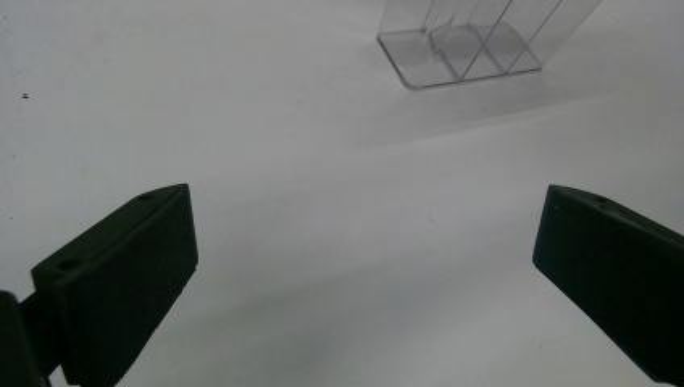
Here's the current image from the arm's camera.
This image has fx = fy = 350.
Q1. Kindly provide the distance between the point at (360, 71) and the holder near (475, 49). Use metres. (Use skip if it's out of view.)
A1. 0.075

Q2. Find the depth of the point at (652, 89). Use metres.
A2. 0.292

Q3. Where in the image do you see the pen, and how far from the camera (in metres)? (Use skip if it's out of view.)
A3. skip

